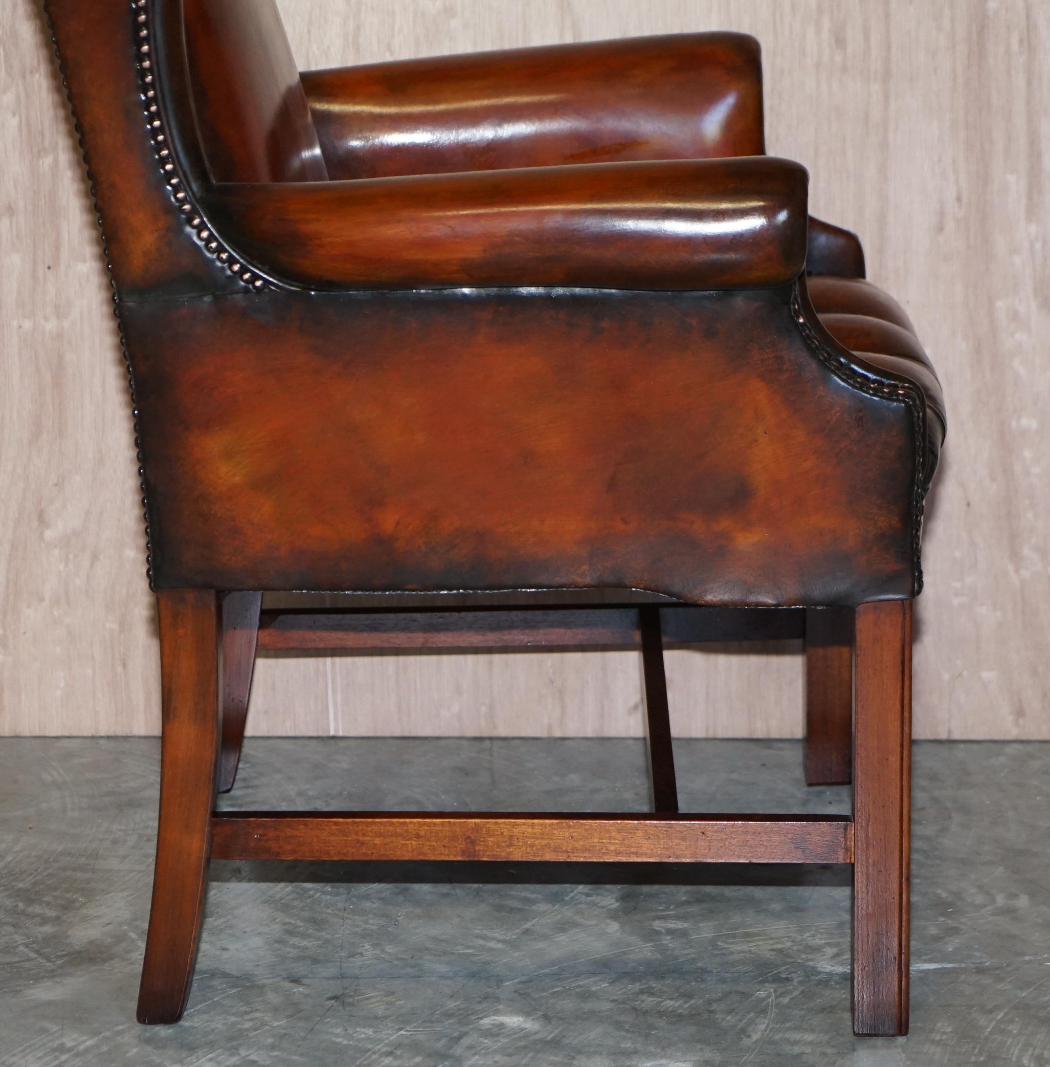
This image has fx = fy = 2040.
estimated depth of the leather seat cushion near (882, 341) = 153 centimetres
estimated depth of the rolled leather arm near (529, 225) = 133 centimetres
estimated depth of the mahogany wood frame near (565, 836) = 144 centimetres
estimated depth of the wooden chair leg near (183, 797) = 147 centimetres
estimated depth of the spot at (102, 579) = 208 centimetres
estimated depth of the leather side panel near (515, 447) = 139 centimetres
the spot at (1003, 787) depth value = 192 centimetres
